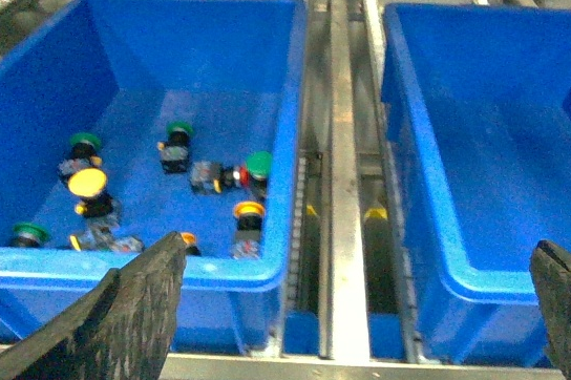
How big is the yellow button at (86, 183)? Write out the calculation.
True size ~ 4.6 cm
Edge pixels: (68, 183), (106, 183)
Apparent size = 106 - 68 = 38 px
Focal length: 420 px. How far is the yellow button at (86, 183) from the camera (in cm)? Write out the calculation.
Depth = focal length * true size / apparent size = 420 * 4.6 / 38 = 50.8 cm
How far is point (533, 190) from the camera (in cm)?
60.1
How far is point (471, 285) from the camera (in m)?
0.296
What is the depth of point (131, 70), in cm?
74.1
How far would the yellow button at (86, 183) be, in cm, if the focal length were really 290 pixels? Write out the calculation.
Depth = focal length * true size / apparent size = 290 * 4.6 / 38 = 35.1 cm
